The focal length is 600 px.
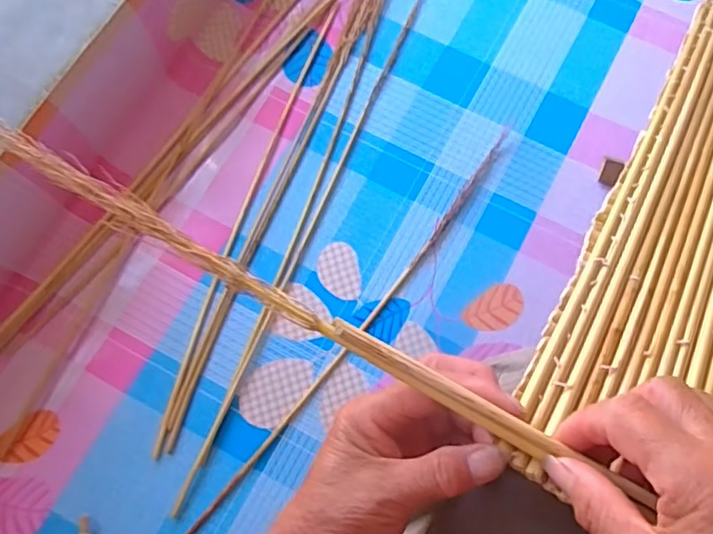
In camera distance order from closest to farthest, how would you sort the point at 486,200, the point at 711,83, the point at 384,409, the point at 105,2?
the point at 384,409 → the point at 711,83 → the point at 105,2 → the point at 486,200

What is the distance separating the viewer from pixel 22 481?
0.677 m

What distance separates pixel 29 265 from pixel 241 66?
0.357 m

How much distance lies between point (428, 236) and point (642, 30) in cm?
42.5

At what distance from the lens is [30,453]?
2.266 feet

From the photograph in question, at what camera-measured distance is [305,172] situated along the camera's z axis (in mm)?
760

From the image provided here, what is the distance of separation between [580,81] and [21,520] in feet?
2.745

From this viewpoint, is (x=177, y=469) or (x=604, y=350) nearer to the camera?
(x=604, y=350)

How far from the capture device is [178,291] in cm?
72.1

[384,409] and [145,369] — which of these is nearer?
[384,409]

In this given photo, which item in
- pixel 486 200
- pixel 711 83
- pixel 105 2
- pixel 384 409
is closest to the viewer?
pixel 384 409

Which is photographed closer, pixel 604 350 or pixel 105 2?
pixel 604 350

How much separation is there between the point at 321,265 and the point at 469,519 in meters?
0.450

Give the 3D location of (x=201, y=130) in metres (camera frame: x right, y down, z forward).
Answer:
(-0.195, -0.173, 0.771)

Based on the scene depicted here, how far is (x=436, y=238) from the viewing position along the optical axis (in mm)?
730

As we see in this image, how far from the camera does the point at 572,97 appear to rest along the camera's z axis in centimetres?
76.9

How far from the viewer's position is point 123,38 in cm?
67.6

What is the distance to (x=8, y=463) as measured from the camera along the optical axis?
684 mm

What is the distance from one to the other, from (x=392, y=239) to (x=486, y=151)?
168 mm

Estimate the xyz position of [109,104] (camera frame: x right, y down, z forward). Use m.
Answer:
(-0.282, -0.187, 0.706)

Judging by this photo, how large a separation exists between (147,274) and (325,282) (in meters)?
0.217

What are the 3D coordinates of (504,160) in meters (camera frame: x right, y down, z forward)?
(0.188, -0.135, 0.751)

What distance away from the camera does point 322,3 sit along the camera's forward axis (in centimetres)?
81.5
